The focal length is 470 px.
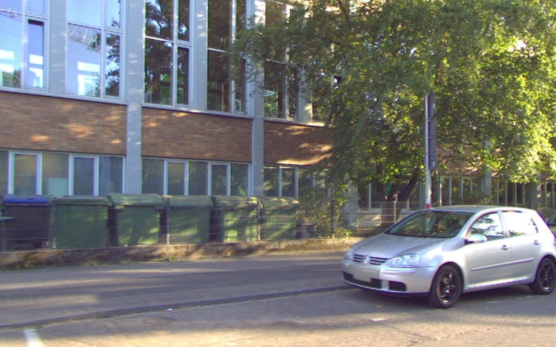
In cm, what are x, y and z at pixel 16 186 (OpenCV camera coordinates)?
(-744, 34, 1293)

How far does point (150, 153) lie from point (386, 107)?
7.46m

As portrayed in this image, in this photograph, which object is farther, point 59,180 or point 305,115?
point 305,115

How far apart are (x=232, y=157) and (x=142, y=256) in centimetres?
679

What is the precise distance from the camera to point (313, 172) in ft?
62.0

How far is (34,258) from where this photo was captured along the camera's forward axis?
9300mm

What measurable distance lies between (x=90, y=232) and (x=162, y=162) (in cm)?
545

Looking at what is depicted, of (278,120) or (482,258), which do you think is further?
(278,120)

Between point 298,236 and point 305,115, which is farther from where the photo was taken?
point 305,115

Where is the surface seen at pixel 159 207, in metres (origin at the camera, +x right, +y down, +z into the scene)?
(-2.86, 0.79, 11.22)

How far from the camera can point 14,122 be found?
1277 centimetres

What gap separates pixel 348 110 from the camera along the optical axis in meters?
13.8

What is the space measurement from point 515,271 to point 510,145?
589 centimetres

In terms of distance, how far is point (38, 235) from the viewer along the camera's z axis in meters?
12.0

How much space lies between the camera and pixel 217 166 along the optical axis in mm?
16453

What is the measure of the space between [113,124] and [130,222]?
474cm

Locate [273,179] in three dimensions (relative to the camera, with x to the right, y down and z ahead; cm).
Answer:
(-21, 23, 1787)

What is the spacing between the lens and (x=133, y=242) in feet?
35.2

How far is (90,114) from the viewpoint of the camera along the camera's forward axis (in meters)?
14.0

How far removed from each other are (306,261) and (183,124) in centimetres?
714

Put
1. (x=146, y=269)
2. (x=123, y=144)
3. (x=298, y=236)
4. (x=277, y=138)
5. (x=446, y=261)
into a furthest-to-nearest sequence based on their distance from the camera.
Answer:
(x=277, y=138)
(x=123, y=144)
(x=298, y=236)
(x=146, y=269)
(x=446, y=261)

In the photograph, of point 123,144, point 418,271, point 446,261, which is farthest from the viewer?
point 123,144

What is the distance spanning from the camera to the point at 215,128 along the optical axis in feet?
53.8
